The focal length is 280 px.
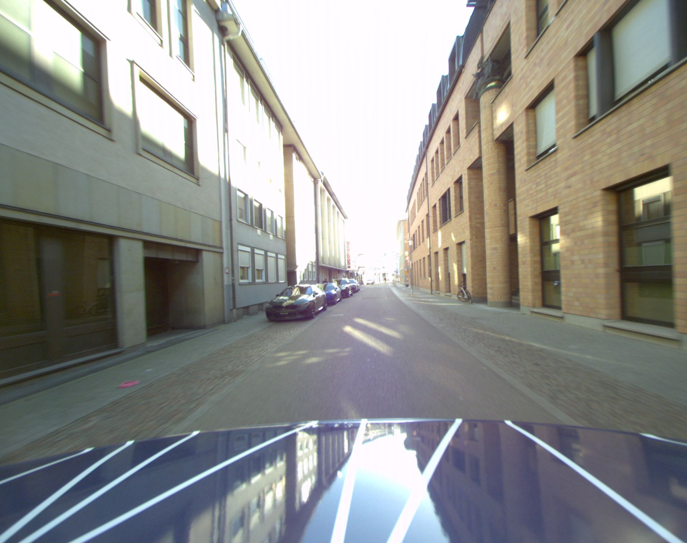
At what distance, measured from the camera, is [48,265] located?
17.9 ft

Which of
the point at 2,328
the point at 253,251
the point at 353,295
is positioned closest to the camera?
the point at 2,328

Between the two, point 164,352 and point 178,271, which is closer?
point 164,352

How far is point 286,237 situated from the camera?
68.0ft

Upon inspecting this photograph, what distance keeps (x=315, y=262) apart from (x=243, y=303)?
14.6 m

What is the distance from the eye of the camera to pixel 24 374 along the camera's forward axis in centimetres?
497

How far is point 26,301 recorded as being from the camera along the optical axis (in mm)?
5375

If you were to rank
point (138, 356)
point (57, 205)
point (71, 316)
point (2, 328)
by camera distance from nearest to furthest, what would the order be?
point (2, 328) < point (57, 205) < point (71, 316) < point (138, 356)

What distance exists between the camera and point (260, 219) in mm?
14698

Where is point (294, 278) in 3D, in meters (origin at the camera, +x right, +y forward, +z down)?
(-3.82, 20.64, 0.51)

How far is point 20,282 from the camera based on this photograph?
17.5 ft

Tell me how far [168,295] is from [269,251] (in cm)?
639

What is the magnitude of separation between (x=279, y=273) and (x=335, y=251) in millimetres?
22255

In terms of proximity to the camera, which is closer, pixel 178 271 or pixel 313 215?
pixel 178 271

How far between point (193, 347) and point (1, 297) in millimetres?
3554

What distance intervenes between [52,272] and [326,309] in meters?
10.4

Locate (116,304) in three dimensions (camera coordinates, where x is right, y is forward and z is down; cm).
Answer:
(-517, 659, 74)

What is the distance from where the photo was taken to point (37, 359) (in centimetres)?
518

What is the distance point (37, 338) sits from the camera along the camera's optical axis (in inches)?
216

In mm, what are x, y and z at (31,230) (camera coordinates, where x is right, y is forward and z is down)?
(-5312, 5077, -691)

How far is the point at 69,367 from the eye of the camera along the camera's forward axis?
18.5 feet

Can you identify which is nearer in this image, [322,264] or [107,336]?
[107,336]

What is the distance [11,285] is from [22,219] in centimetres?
115
